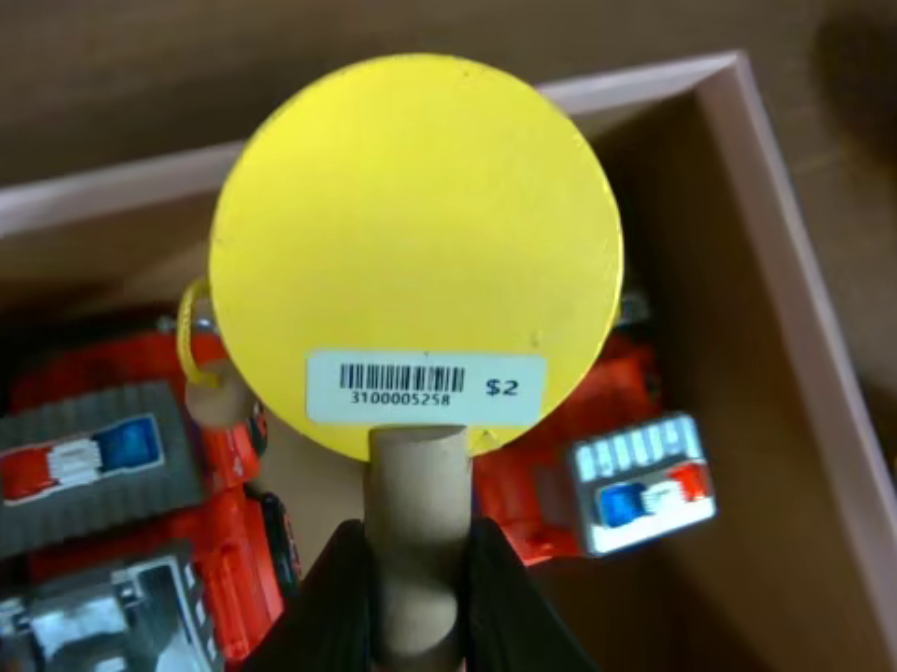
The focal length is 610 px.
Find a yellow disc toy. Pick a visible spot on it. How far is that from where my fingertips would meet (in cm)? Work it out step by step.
Where the fingertips would meet: pixel (418, 552), depth ≈ 9.5 cm
Yellow disc toy: pixel (415, 236), depth ≈ 7.1 cm
Ahead = object depth − fingertip depth = 7.1 − 9.5 = -2.4 cm
Right of the fingertips ≈ 0.0 cm
Down from the fingertips ≈ -4.6 cm
Distance = √(ahead² + right² + down²) = √((-2.4)² + 0.0² + (-4.6)²) = 5.2 cm
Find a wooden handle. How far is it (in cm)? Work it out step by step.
Position in the image: (419, 465)
Edges: (374, 548), (462, 548)
Apparent span = 462 − 374 = 88 px
Actual span ≈ 1.1 cm
Distance from the camera = focal length × actual span / apparent span = 610 × 1.1 / 88 = 7.6 cm
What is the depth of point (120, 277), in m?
0.147
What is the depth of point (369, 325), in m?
0.072
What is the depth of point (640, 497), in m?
0.127
